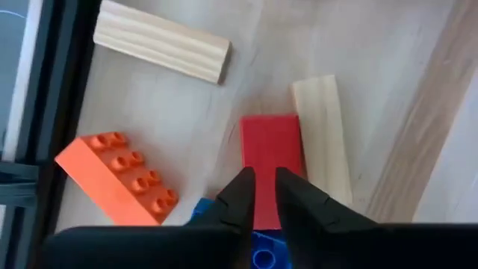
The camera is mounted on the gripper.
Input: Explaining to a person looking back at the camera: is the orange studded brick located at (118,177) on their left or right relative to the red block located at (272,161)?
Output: Right.
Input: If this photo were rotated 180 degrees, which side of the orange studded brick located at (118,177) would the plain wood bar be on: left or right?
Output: Left.
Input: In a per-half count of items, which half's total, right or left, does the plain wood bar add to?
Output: Right.
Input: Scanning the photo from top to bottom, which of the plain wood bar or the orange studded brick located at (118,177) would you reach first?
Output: The plain wood bar.
